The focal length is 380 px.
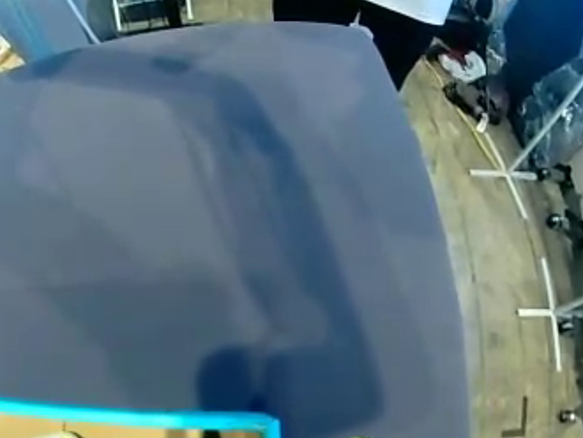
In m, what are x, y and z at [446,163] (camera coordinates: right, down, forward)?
(0.693, -0.273, 1.568)

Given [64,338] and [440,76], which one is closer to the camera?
[64,338]

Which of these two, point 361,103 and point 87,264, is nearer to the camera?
point 87,264

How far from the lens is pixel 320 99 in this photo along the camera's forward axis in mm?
546

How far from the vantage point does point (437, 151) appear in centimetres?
159.8

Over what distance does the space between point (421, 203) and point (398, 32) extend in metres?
0.56

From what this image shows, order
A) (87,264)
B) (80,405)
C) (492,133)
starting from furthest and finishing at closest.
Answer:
1. (492,133)
2. (87,264)
3. (80,405)

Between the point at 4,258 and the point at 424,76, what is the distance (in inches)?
80.55

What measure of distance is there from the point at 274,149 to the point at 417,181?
195mm

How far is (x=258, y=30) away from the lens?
630 mm

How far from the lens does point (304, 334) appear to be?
14.80 inches

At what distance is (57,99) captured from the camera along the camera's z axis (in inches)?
20.74

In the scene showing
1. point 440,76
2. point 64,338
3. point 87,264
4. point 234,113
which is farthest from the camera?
point 440,76

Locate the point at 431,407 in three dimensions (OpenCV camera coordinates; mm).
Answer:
(163, 191, 351)

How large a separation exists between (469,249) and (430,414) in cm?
116.6

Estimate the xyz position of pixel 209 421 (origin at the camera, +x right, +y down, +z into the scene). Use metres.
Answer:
(-0.049, 0.125, 0.204)

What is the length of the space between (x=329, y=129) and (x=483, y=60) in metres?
1.93

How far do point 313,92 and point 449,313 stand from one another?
0.36 meters

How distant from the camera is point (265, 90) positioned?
546 millimetres

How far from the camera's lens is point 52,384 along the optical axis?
316 millimetres

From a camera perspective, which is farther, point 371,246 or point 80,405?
point 371,246

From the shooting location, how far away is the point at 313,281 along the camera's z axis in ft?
1.33

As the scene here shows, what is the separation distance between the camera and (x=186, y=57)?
580mm
